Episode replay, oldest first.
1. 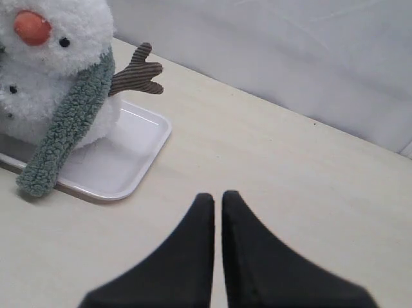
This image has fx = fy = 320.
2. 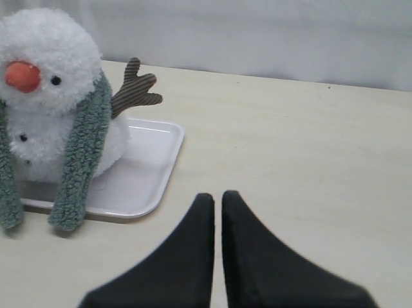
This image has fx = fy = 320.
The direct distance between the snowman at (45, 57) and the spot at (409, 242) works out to 408mm.
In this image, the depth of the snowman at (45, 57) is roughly 284mm.
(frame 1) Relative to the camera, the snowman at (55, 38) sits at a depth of 279mm.
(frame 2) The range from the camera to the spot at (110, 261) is 302mm.
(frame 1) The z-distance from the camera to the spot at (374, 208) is 501mm.
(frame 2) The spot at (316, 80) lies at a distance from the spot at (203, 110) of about 290mm.
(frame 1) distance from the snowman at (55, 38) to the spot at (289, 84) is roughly 515mm
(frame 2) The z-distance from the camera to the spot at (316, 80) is 692mm.
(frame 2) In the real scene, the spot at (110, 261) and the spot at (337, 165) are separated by 321mm, point to point.
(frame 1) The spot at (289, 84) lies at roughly 687mm from the camera.
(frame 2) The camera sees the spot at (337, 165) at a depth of 447mm.
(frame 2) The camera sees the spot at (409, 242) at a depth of 343mm.
